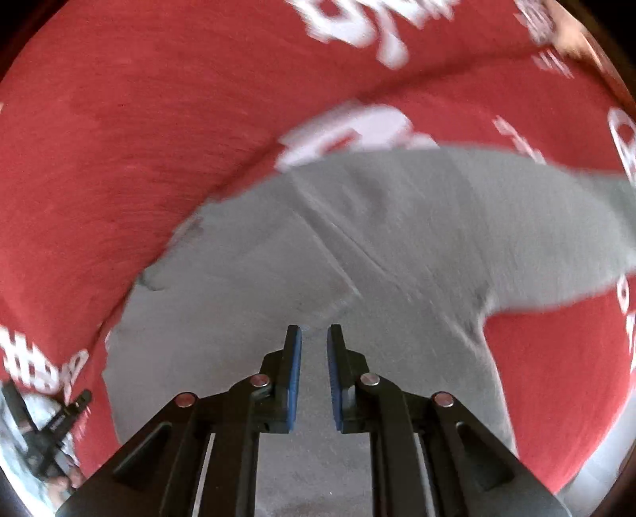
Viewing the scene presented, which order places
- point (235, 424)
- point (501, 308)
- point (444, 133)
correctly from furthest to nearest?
1. point (444, 133)
2. point (501, 308)
3. point (235, 424)

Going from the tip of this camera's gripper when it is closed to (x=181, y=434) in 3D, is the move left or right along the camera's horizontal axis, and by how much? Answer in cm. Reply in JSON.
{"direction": "left", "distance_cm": 3.8}

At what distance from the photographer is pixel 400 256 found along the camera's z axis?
150 millimetres

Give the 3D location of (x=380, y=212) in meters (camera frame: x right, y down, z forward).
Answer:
(0.047, -0.041, 0.164)

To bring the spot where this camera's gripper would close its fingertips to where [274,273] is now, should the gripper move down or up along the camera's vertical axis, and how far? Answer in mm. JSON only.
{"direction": "up", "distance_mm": 34}

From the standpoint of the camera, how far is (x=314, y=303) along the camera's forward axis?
0.163m

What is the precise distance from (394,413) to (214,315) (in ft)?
0.567

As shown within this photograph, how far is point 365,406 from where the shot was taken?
2.70 inches

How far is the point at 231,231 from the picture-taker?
209mm

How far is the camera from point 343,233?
17.0 cm

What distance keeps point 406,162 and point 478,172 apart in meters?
0.060

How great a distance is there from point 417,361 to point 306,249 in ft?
0.352

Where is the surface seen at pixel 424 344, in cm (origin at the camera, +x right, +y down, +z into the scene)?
(6.6, 4.4, 13.0)

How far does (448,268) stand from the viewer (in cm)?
13.7

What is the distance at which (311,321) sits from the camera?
16.0cm

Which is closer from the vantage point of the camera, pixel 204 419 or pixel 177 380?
pixel 204 419

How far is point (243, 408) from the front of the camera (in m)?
0.061

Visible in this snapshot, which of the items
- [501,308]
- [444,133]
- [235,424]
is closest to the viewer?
[235,424]

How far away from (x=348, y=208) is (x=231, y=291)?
114 millimetres

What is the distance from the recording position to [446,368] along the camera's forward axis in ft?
0.403

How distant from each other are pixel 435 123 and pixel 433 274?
0.148 meters

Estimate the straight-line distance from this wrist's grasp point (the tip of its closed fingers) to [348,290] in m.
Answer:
0.042

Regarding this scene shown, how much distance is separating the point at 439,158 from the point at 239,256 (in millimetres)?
182

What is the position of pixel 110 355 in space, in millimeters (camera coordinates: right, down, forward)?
(-297, 125, 250)

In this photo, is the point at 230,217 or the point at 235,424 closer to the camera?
the point at 235,424

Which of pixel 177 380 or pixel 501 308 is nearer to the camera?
pixel 501 308

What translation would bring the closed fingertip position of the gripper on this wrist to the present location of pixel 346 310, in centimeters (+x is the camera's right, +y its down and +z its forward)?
(2.0, -1.1, 2.4)
